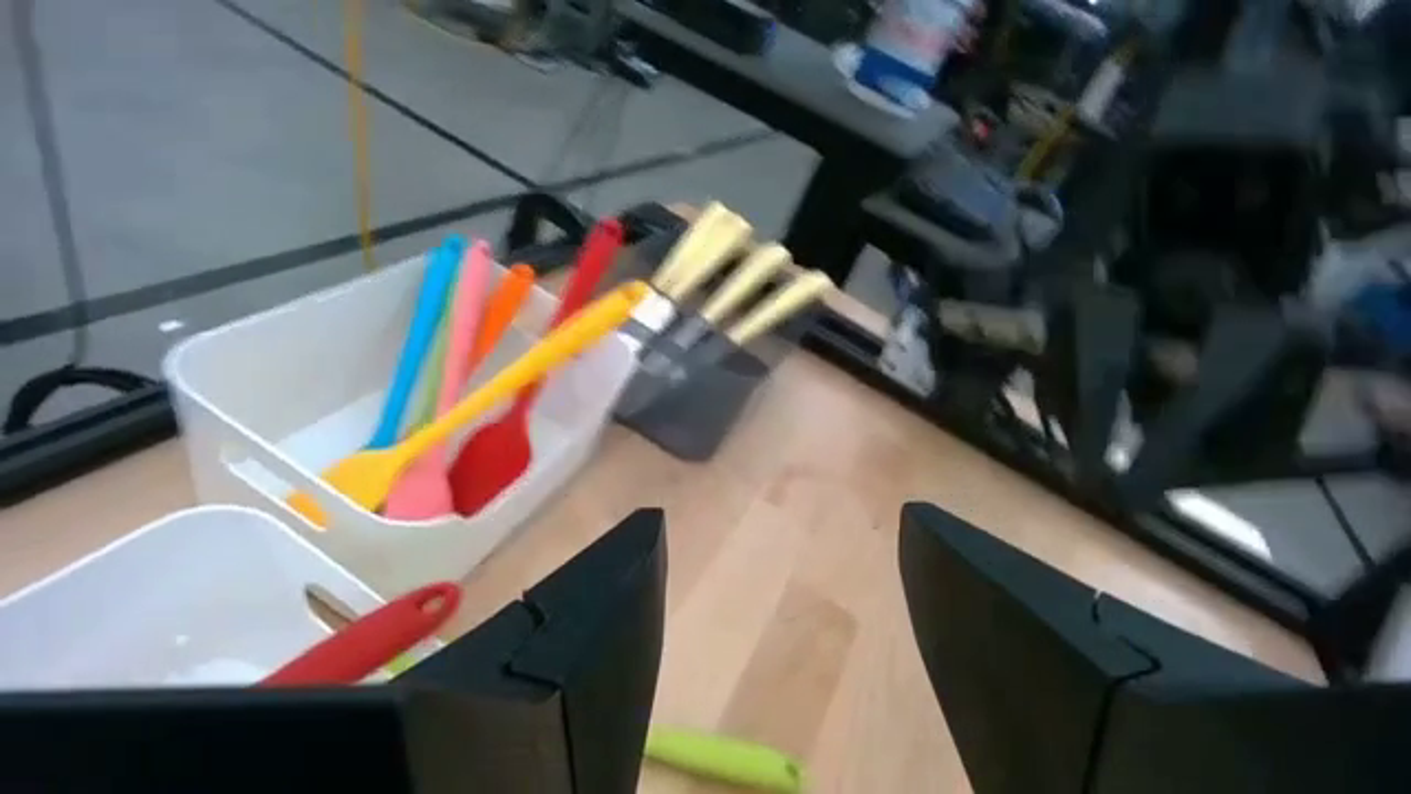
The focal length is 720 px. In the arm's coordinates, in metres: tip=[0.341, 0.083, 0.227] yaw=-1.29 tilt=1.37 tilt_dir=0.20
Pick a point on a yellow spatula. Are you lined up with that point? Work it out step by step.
Yellow spatula: pixel (364, 473)
Where the gripper would land if lowered straight down: below the image
Offset right in the image ≈ -0.109 m
Offset up in the image ≈ 0.174 m
Image right, in the arm's axes = (cos(yaw), sin(yaw)) = (cos(-1.29), sin(-1.29)) = (0.277, -0.961)
Image up, in the arm's axes = (-sin(yaw), cos(yaw)) = (0.961, 0.277)
Move = offset right × image right + offset up × image up = -0.109 × (0.277, -0.961) + 0.174 × (0.961, 0.277) = (0.137, 0.153) m
Target = tip + move = (0.341, 0.083) + (0.137, 0.153) = (0.478, 0.236) m
Distance to move = √(0.137² + 0.153²) = 0.205 m
Lined up (within 0.02 m)? 0.205 ≥ 0.02, so no
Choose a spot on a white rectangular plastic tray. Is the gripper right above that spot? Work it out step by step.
White rectangular plastic tray: pixel (281, 376)
Where the gripper would land if lowered straight down: below the image
Offset right in the image ≈ -0.168 m
Offset up in the image ≈ 0.218 m
Image right, in the arm's axes = (cos(yaw), sin(yaw)) = (cos(-1.29), sin(-1.29)) = (0.277, -0.961)
Image up, in the arm's axes = (-sin(yaw), cos(yaw)) = (0.961, 0.277)
Move = offset right × image right + offset up × image up = -0.168 × (0.277, -0.961) + 0.218 × (0.961, 0.277) = (0.163, 0.222) m
Target = tip + move = (0.341, 0.083) + (0.163, 0.222) = (0.504, 0.305) m
Distance to move = √(0.163² + 0.222²) = 0.275 m
Lined up (within 0.02 m)? 0.275 ≥ 0.02, so no
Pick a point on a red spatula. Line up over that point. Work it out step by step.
Red spatula: pixel (497, 453)
Where the gripper would land if lowered straight down: below the image
Offset right in the image ≈ -0.060 m
Offset up in the image ≈ 0.229 m
Image right, in the arm's axes = (cos(yaw), sin(yaw)) = (cos(-1.29), sin(-1.29)) = (0.277, -0.961)
Image up, in the arm's axes = (-sin(yaw), cos(yaw)) = (0.961, 0.277)
Move = offset right × image right + offset up × image up = -0.060 × (0.277, -0.961) + 0.229 × (0.961, 0.277) = (0.203, 0.121) m
Target = tip + move = (0.341, 0.083) + (0.203, 0.121) = (0.544, 0.204) m
Distance to move = √(0.203² + 0.121²) = 0.236 m
Lined up already (within 0.02 m)? 0.236 ≥ 0.02, so no
